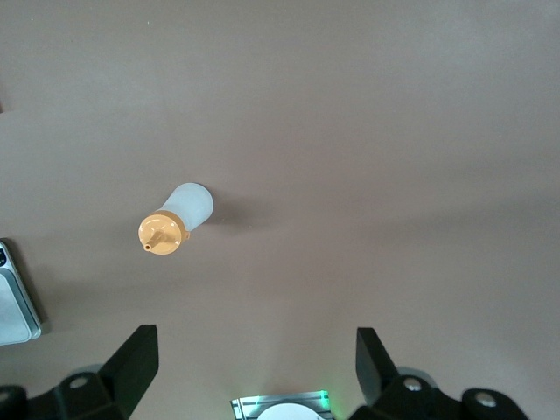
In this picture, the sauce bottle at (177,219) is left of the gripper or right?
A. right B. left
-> B. left
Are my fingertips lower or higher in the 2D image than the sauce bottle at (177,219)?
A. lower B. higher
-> A. lower
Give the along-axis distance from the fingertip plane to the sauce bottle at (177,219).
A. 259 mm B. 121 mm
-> A. 259 mm
